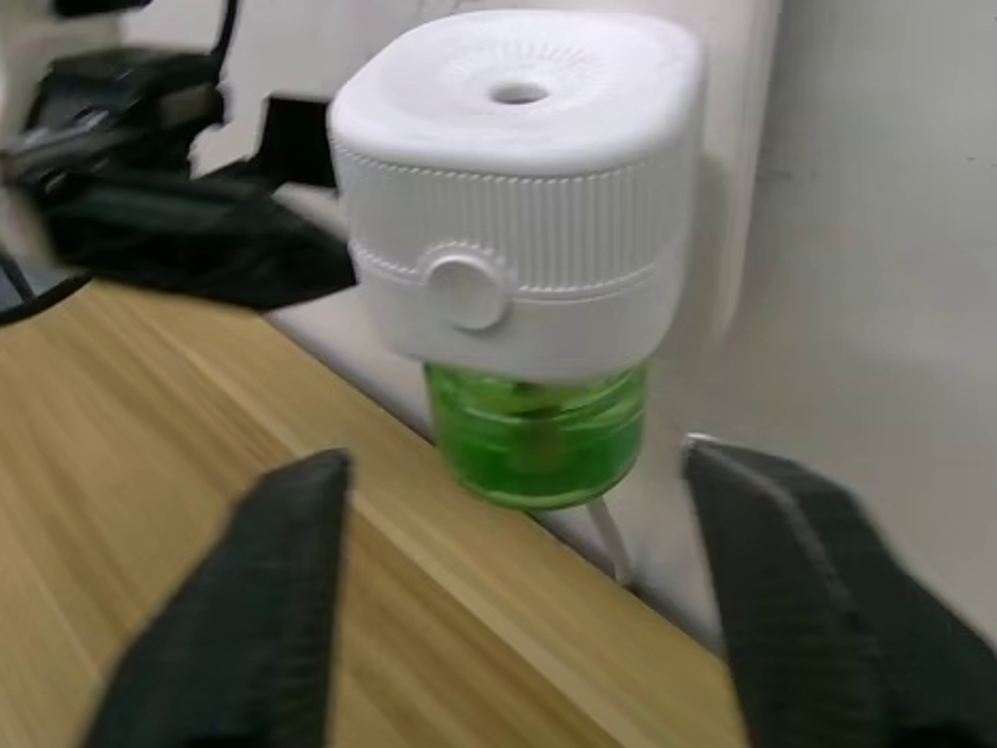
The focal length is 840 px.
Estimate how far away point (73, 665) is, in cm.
36.5
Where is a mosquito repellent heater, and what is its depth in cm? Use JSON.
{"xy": [518, 148], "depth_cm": 11.3}
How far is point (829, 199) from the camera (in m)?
0.194
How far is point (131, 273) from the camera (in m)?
0.205
